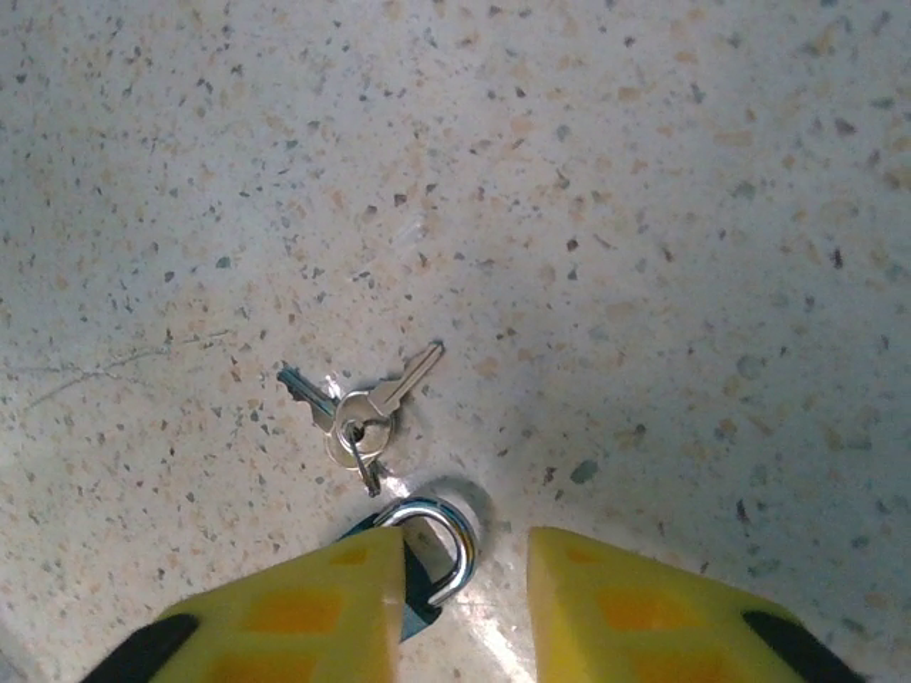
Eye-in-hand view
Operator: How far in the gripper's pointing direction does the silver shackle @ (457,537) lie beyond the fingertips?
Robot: 1.3 cm.
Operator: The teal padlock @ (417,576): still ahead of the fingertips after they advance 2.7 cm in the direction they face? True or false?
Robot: False.
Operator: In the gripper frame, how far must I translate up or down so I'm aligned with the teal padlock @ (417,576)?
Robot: Down: 2.1 cm.
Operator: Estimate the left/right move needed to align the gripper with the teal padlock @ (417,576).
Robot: Left: 1.0 cm.
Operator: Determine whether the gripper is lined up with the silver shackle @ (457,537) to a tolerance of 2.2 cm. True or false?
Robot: True.
